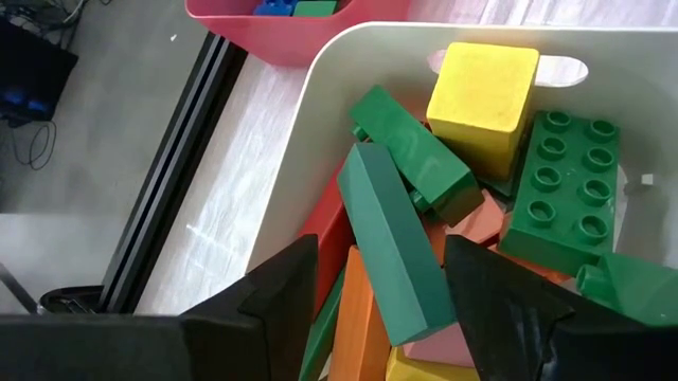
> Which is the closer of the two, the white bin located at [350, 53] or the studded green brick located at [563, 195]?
studded green brick
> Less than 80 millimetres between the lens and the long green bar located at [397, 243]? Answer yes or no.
No.
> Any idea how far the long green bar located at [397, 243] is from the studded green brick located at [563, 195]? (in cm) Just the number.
6.4
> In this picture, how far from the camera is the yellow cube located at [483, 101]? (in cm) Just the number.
11.4
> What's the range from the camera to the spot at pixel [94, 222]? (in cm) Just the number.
173.1
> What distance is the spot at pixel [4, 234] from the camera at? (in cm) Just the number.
208.6
